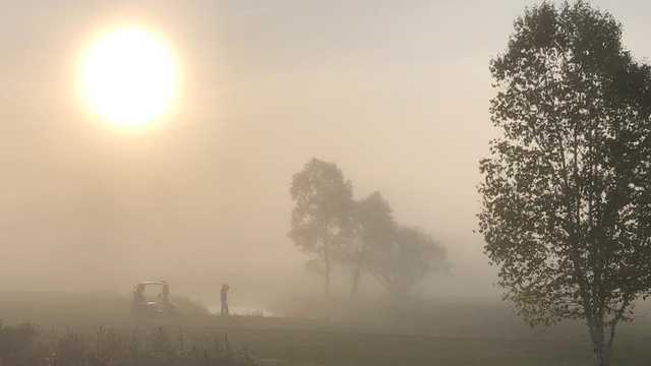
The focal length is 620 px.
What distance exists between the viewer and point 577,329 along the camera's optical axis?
59.5m

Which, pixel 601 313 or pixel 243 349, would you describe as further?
pixel 243 349

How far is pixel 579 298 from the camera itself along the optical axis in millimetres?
30688

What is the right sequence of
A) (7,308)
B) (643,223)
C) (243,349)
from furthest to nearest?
(7,308) → (243,349) → (643,223)

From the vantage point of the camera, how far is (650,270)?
27297mm

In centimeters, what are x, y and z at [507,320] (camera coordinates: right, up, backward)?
(1978, -1502, -6738)

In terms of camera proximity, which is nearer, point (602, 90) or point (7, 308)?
point (602, 90)

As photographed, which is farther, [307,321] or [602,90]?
[307,321]

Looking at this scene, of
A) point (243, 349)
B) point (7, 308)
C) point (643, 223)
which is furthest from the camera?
point (7, 308)

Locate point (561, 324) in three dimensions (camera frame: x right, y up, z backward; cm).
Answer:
(2403, -1442, -6284)

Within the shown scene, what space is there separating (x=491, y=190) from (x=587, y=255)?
5167 millimetres

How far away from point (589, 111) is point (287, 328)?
3294cm

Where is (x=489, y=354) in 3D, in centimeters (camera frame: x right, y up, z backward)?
(1117, -1166, -4206)

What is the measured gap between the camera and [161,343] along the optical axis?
109ft

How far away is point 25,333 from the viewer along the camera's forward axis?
31688mm

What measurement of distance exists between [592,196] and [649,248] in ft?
10.6

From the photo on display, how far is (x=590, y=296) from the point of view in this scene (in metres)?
28.2

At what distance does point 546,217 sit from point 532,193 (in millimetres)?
1226

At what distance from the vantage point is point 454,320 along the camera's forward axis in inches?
2820

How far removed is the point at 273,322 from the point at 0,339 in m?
30.9

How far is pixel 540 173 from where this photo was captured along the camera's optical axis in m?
28.2

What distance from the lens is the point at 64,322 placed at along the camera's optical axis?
4700 centimetres

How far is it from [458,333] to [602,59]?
3540cm
